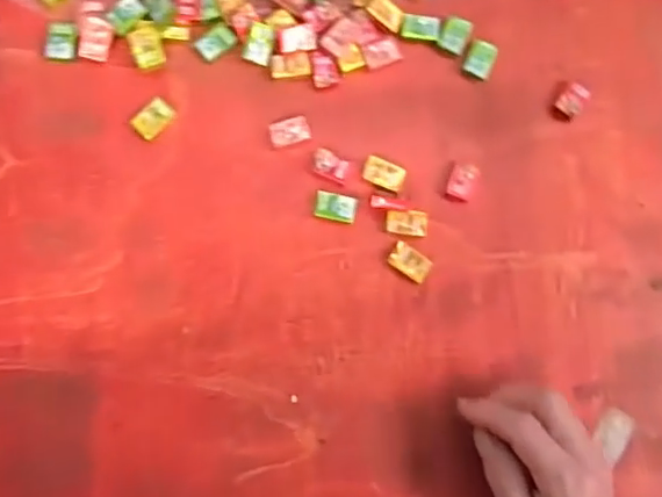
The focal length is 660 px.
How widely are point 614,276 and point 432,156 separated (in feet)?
0.489

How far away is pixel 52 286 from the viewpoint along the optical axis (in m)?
0.422

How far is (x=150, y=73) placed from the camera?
0.439 meters

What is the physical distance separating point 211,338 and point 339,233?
0.107 m

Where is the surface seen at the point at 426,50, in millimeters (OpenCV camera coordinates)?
(66, -137, 455)

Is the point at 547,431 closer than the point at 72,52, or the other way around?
the point at 547,431

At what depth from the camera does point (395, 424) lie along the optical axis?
424 millimetres

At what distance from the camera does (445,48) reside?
0.455m

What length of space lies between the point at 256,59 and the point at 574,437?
0.306 meters

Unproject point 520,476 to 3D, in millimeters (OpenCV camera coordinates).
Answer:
(107, 129, 373)

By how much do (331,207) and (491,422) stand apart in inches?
6.54

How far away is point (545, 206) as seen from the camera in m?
0.449

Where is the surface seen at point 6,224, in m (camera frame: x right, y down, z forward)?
(-0.210, -0.015, 0.426)

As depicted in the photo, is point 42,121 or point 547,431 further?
point 42,121

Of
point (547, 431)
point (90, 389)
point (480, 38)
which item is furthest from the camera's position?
point (480, 38)

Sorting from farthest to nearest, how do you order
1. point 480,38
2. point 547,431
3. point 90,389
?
point 480,38 → point 90,389 → point 547,431

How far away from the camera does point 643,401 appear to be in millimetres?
438

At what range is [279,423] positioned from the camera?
0.421 metres

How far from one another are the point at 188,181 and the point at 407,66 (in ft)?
0.551

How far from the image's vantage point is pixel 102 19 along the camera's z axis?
17.19 inches

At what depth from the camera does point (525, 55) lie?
1.503ft

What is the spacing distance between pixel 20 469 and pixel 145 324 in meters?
0.115

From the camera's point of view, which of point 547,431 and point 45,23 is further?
point 45,23
